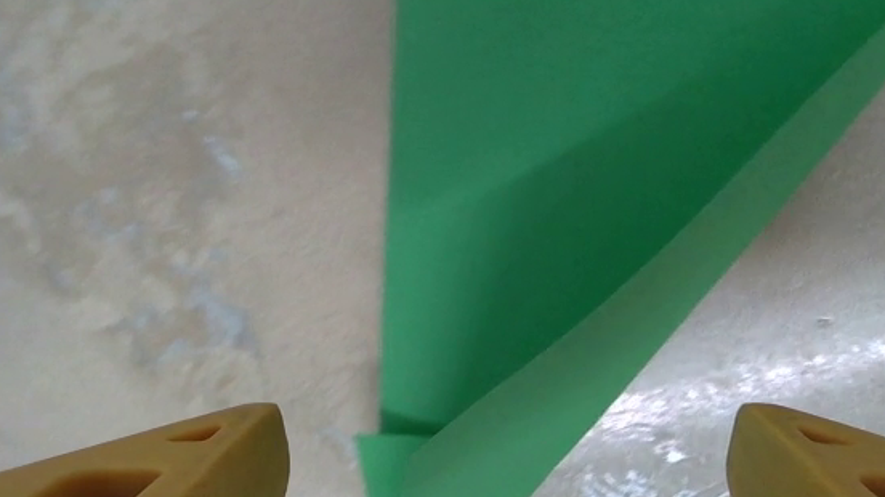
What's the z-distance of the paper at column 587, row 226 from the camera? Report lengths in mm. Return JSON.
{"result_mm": 124}
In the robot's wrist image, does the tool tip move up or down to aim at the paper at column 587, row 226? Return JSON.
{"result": "up"}
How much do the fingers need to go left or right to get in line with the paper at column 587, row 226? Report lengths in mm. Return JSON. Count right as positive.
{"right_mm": 15}
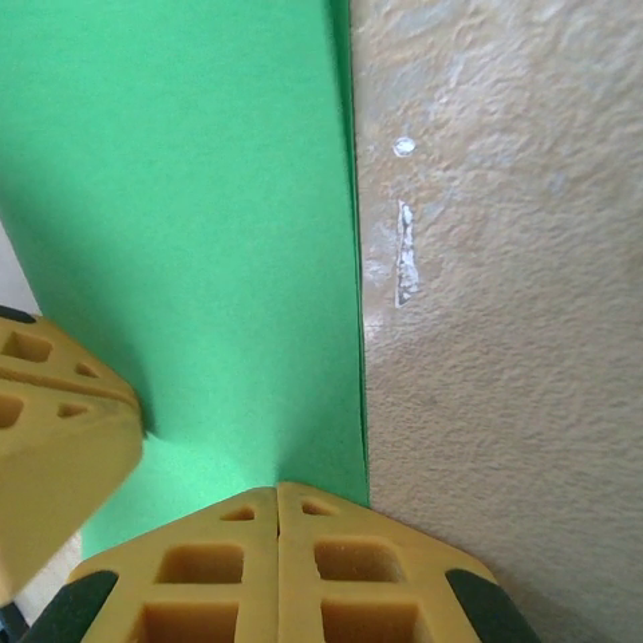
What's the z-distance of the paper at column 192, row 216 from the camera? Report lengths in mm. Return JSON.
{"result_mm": 84}
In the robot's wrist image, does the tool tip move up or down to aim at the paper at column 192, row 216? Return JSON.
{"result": "up"}
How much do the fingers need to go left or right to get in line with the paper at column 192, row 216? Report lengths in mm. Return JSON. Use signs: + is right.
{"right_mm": -15}
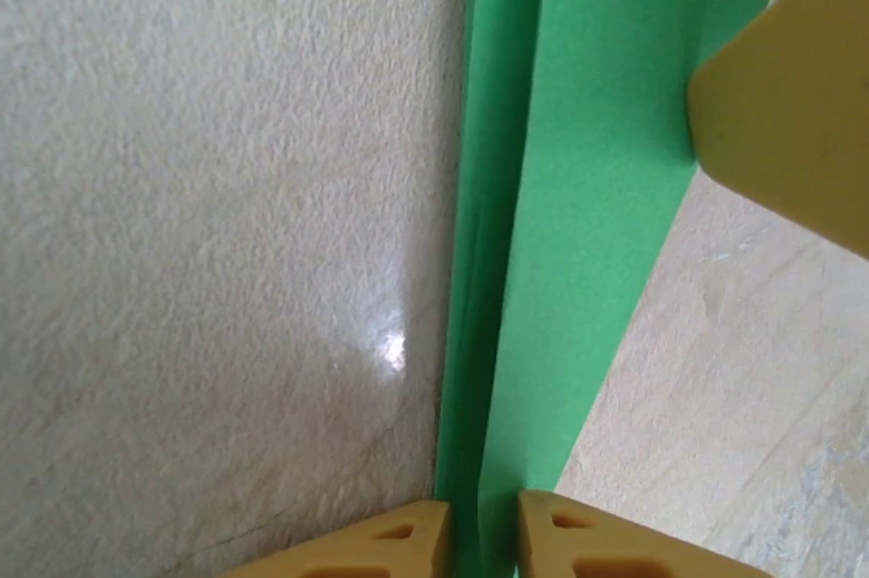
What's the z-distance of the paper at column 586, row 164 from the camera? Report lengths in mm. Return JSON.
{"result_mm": 89}
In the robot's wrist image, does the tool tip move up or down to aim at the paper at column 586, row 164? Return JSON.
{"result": "up"}
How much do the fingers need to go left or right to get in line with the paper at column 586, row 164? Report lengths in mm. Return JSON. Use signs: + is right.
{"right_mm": 16}
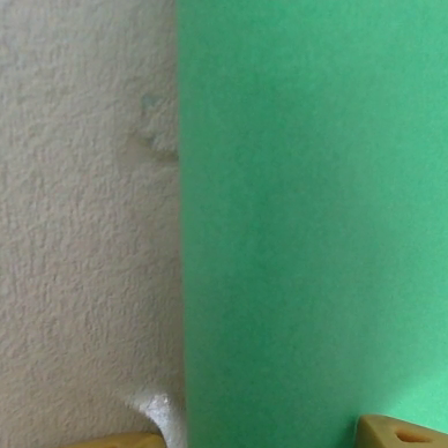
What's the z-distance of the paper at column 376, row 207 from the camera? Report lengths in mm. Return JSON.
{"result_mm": 74}
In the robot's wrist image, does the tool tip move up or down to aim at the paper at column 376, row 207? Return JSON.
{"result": "up"}
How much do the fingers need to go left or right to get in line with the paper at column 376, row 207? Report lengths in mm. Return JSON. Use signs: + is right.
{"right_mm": 21}
